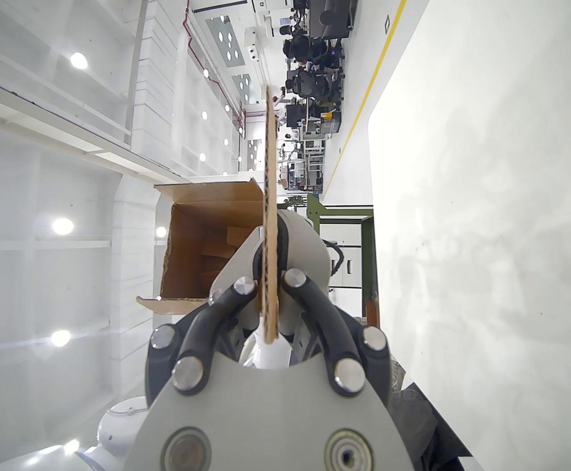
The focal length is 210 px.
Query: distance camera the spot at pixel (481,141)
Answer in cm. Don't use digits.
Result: twenty-one centimetres
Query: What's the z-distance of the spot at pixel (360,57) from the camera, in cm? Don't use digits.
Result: two hundred fifty-five centimetres
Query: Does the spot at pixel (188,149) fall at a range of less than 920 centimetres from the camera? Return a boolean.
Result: true
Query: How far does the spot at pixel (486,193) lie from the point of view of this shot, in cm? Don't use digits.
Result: twenty-one centimetres
